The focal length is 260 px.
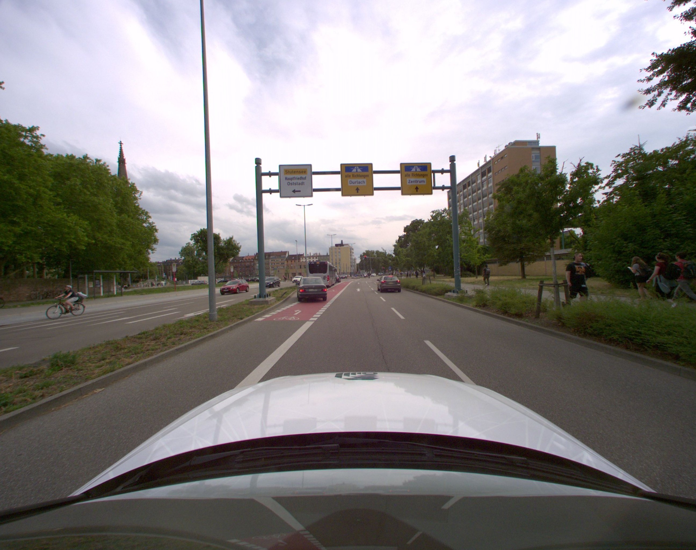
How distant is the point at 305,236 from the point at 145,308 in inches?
999

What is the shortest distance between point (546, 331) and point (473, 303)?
15.7ft

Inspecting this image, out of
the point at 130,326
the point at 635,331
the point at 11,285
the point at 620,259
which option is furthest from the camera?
the point at 11,285

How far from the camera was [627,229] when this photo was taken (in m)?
13.2

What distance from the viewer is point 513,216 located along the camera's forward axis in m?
7.92

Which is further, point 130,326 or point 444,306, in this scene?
point 444,306

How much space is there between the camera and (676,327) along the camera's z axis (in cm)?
403

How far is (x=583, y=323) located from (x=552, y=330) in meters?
0.69

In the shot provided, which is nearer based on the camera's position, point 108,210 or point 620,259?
point 620,259

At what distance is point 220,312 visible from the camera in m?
10.4

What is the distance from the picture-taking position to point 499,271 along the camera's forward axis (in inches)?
1818

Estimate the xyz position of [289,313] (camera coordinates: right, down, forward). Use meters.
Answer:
(-2.53, 1.58, 10.33)

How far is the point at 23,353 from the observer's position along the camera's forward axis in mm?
6079

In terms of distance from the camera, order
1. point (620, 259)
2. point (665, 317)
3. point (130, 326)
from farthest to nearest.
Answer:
point (620, 259) → point (130, 326) → point (665, 317)

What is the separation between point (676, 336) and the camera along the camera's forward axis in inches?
153

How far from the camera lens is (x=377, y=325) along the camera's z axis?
785 cm

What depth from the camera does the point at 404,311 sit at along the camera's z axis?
10533 millimetres

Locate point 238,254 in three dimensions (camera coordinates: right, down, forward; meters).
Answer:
(-23.39, -3.72, 53.05)

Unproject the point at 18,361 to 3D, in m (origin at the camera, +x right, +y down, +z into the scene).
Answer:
(-6.87, 1.79, 5.36)

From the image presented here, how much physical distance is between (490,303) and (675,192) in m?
13.1

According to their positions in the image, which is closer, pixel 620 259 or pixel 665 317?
pixel 665 317

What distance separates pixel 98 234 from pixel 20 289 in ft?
27.3

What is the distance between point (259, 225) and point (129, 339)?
28.2 feet
